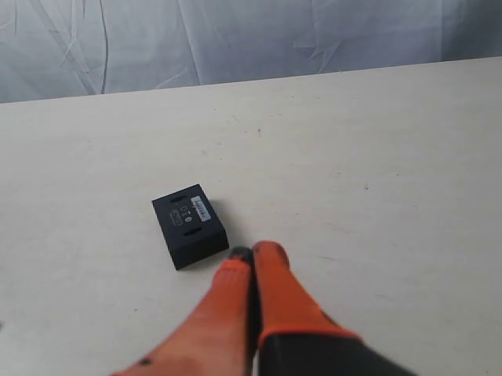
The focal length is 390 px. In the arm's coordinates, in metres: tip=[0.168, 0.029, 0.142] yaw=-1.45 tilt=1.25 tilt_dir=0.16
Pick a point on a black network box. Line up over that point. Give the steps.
Black network box: pixel (188, 223)
Going straight down, the gripper lands: below the picture
Error right in the picture ≈ -0.074 m
Error up in the picture ≈ 0.183 m
Picture right, in the arm's axes = (cos(yaw), sin(yaw)) = (cos(-1.45), sin(-1.45)) = (0.121, -0.993)
Picture up, in the arm's axes = (-sin(yaw), cos(yaw)) = (0.993, 0.121)
Move = error right * picture right + error up * picture up = -0.074 * (0.121, -0.993) + 0.183 * (0.993, 0.121) = (0.173, 0.096) m
Target = tip + move = (0.168, 0.029) + (0.173, 0.096) = (0.341, 0.125) m
Distance to move = sqrt(0.173^2 + 0.096^2) = 0.198 m
Lined up already (within 0.02 m)? 0.198 >= 0.02, so no
